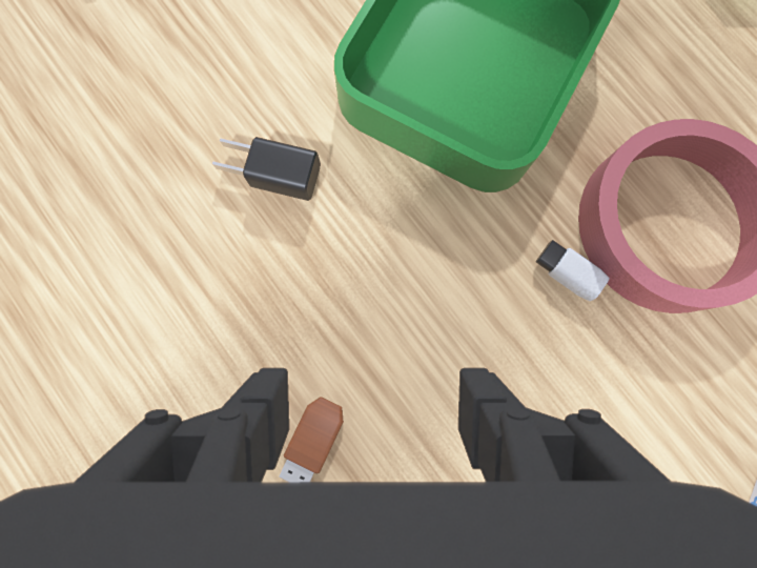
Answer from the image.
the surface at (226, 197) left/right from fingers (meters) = left 0.08
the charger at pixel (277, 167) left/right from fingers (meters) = left 0.05
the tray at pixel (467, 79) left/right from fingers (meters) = right 0.05
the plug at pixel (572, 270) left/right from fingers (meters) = right 0.10
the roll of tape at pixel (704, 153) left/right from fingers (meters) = right 0.17
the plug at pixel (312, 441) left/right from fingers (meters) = left 0.03
